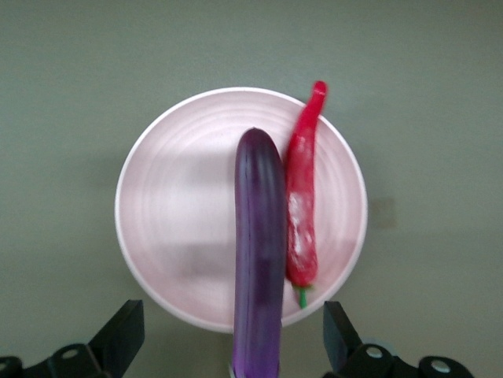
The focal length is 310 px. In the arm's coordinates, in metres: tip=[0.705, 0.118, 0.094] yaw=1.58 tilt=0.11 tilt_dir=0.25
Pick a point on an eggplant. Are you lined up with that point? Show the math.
Eggplant: at (258, 315)
Where the gripper would land: (236, 273)
Error right in the picture ~ 0.015 m
Error up in the picture ~ -0.025 m
Picture right, in the arm's axes = (cos(yaw), sin(yaw)) = (cos(1.58), sin(1.58)) = (-0.009, 1.000)
Picture up, in the arm's axes = (-sin(yaw), cos(yaw)) = (-1.000, -0.009)
Move = error right * picture right + error up * picture up = 0.015 * (-0.009, 1.000) + (-0.025) * (-1.000, -0.009) = (0.025, 0.015) m
Goal = tip + move = (0.705, 0.118) + (0.025, 0.015) = (0.730, 0.133) m
Distance to move = sqrt(0.025**2 + 0.015**2) = 0.029 m
Lined up (within 0.02 m)? 0.029 >= 0.02, so no
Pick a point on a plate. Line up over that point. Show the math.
Plate: at (181, 204)
Where the gripper would land: (236, 273)
Error right in the picture ~ -0.047 m
Error up in the picture ~ 0.034 m
Picture right, in the arm's axes = (cos(yaw), sin(yaw)) = (cos(1.58), sin(1.58)) = (-0.009, 1.000)
Picture up, in the arm's axes = (-sin(yaw), cos(yaw)) = (-1.000, -0.009)
Move = error right * picture right + error up * picture up = -0.047 * (-0.009, 1.000) + 0.034 * (-1.000, -0.009) = (-0.034, -0.047) m
Goal = tip + move = (0.705, 0.118) + (-0.034, -0.047) = (0.671, 0.071) m
Distance to move = sqrt((-0.034)**2 + (-0.047)**2) = 0.058 m
Lined up before the move (within 0.02 m)? 0.058 >= 0.02, so no
